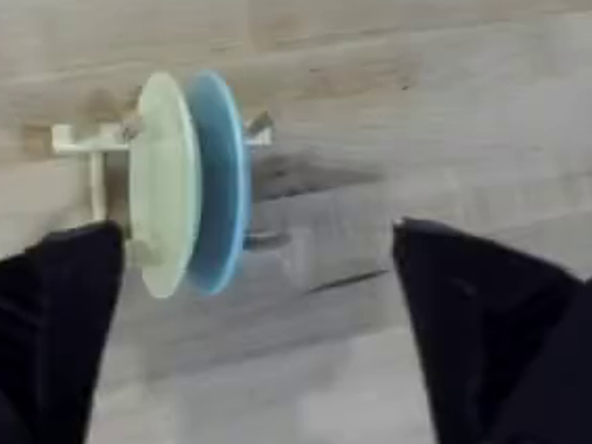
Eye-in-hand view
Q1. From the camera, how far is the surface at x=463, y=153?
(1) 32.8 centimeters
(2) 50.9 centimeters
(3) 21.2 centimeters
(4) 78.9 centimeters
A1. 2

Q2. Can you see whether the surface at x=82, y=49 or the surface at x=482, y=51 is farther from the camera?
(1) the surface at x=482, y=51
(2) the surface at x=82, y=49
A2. 1

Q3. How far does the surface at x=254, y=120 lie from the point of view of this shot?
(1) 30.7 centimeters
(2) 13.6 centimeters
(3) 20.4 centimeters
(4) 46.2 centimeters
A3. 4

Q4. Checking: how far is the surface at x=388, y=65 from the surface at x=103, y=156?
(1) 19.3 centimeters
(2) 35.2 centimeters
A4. 1

